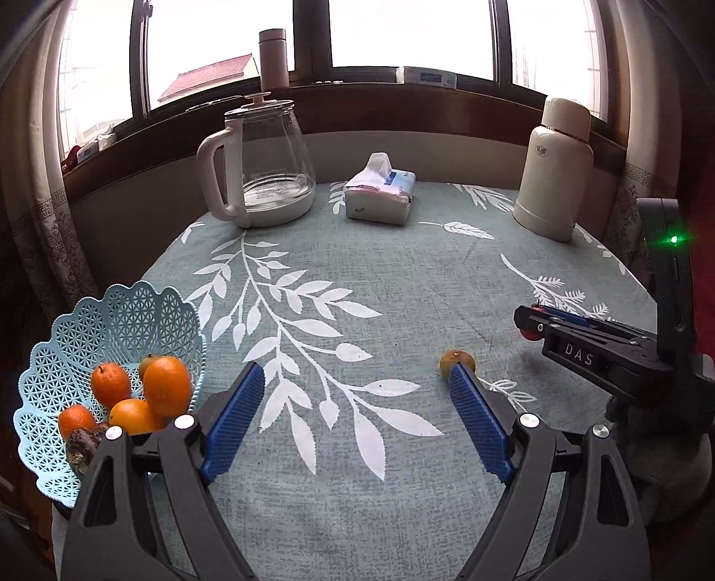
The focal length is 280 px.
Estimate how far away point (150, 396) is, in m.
0.135
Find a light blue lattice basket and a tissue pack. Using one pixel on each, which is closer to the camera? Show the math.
Light blue lattice basket: at (121, 313), depth ≈ 20.3 cm
Tissue pack: at (380, 197), depth ≈ 37.6 cm
Compare the depths: 20.3 < 37.6
Closer: light blue lattice basket
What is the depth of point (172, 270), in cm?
30.2
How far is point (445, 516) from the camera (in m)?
0.118
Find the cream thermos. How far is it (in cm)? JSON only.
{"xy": [557, 170], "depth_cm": 31.6}
